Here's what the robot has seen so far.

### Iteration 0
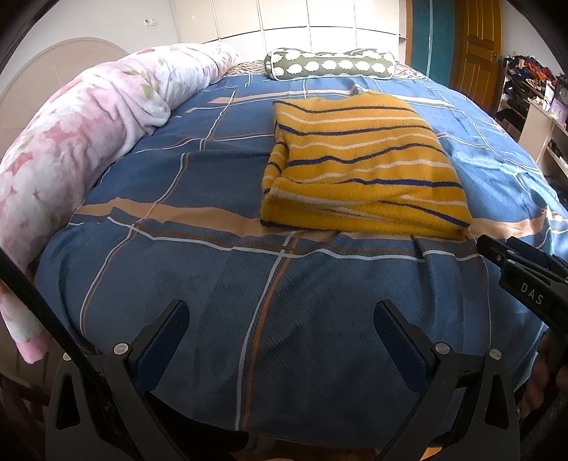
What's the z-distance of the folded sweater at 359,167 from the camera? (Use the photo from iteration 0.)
17.9 centimetres

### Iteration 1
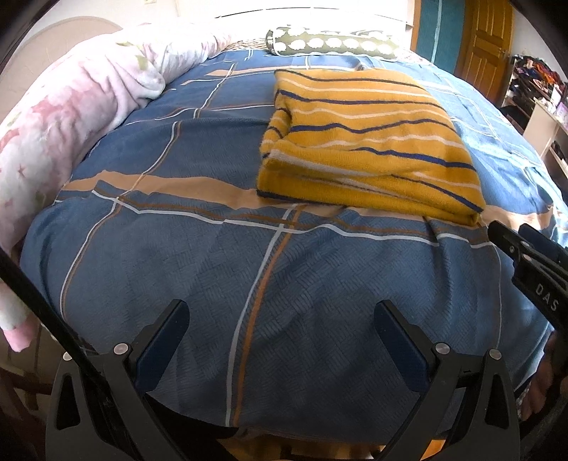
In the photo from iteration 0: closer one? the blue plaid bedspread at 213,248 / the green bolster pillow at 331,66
the blue plaid bedspread
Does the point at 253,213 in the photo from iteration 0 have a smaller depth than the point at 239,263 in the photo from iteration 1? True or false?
false
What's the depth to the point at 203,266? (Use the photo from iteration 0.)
17.2 centimetres
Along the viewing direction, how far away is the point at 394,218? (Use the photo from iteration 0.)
16.6 centimetres
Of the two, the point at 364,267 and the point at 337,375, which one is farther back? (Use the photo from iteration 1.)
the point at 364,267
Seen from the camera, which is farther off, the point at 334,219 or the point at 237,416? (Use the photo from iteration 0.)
the point at 334,219
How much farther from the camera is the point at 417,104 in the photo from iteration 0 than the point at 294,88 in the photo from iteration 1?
19.1 centimetres
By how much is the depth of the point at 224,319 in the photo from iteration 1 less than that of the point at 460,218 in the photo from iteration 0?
3.5 centimetres
